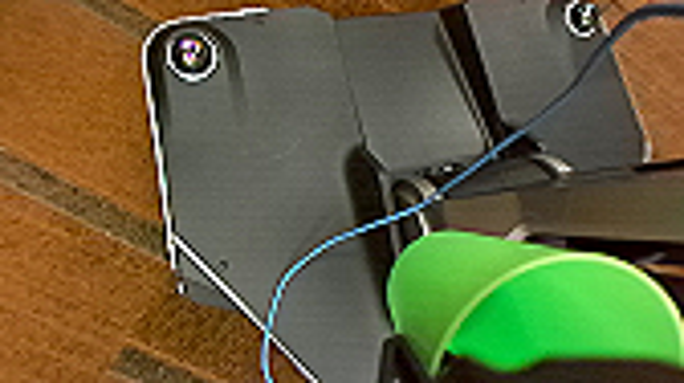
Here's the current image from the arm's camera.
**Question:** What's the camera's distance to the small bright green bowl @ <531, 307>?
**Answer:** Approximately 155 mm.

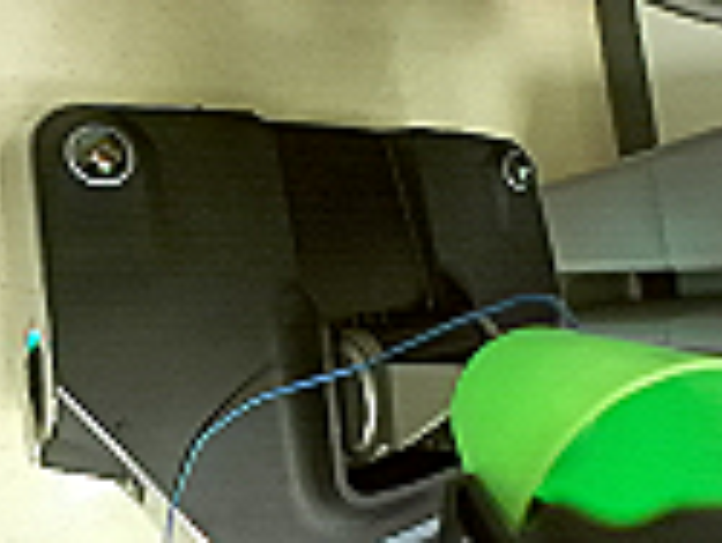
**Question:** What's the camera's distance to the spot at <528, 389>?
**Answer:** Approximately 155 mm.

